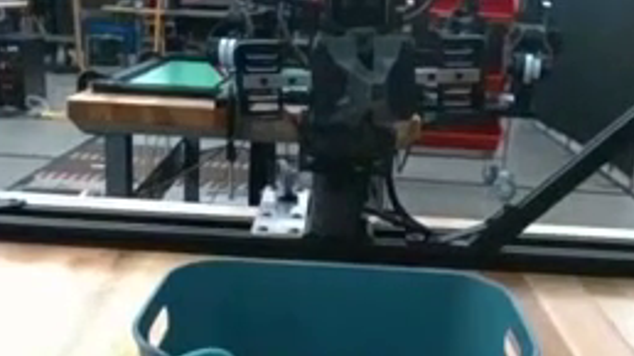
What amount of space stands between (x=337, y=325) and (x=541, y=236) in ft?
1.26

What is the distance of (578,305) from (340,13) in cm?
31.9

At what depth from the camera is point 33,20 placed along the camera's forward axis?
4.81 metres

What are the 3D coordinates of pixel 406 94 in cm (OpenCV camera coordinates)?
(6.4, -5.8, 57.5)

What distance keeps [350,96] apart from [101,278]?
284mm

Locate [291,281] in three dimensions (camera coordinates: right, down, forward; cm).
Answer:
(-1.6, 6.6, 49.9)

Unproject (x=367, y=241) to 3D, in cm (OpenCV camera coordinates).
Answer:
(5.0, 6.3, 77.1)

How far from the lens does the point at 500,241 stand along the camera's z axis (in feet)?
2.54

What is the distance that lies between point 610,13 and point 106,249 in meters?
4.33

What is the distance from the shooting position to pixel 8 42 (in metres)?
4.75

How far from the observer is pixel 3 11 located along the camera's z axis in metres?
4.79

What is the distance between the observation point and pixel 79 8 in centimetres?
467.3

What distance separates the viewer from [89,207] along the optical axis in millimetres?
852

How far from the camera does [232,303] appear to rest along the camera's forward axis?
1.637 ft

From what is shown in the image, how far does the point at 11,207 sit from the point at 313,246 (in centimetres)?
30.9

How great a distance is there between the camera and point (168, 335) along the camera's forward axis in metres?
0.46

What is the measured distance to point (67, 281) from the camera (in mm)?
678
